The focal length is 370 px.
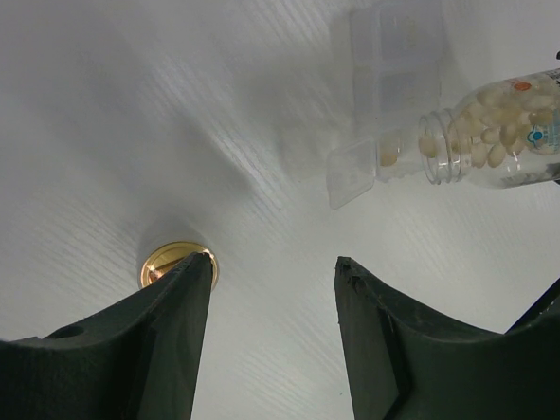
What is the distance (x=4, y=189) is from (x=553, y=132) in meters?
0.231

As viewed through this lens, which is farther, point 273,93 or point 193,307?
point 273,93

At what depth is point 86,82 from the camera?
0.154m

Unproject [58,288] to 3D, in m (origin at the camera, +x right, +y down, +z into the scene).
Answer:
(-0.105, 0.037, 0.174)

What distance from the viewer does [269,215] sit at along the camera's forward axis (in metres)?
0.204

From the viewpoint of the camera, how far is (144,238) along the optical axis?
182mm

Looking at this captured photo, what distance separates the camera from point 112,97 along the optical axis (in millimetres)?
159

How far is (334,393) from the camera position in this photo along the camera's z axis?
0.267 metres

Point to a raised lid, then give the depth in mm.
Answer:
[351, 173], 213 mm

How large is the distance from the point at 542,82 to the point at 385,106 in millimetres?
73

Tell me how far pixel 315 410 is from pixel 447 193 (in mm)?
179

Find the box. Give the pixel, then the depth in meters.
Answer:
(393, 54), 0.201 meters

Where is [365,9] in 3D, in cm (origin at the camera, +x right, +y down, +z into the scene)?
(4.3, -10.1, 18.8)

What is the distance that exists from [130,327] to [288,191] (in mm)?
138

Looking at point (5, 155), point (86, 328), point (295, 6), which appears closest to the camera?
point (86, 328)

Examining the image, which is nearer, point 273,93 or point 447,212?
point 273,93

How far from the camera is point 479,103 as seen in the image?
171 mm

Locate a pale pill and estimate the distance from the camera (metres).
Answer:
(388, 156), 0.209 metres

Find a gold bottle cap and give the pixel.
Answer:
[171, 261]

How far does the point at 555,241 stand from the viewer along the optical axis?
0.311 m

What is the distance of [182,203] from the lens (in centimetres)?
18.4
